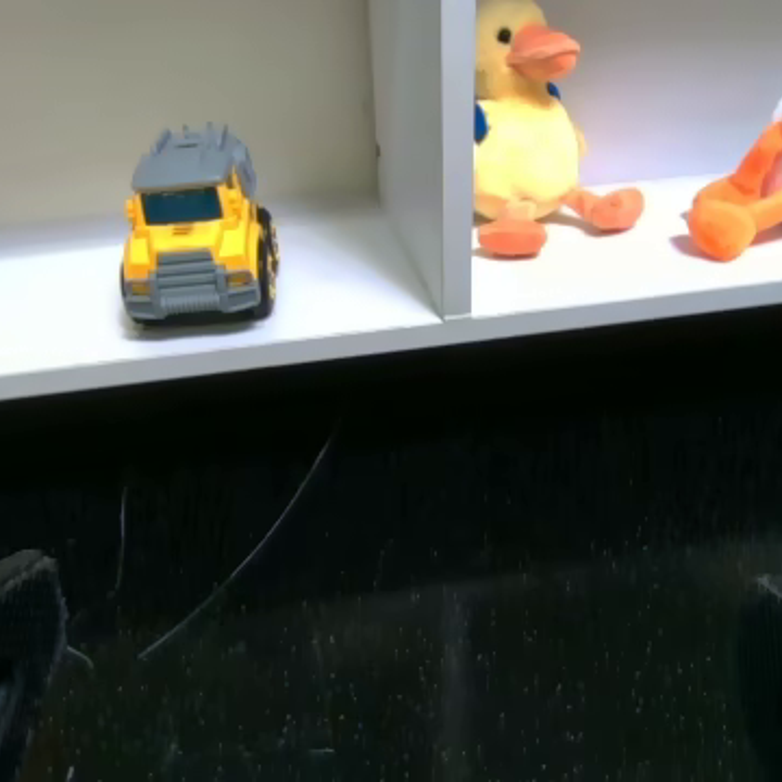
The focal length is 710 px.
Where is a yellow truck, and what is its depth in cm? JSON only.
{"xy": [198, 268], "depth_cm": 29.1}
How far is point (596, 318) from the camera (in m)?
0.306
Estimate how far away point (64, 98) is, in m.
0.411
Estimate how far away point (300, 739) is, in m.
0.244
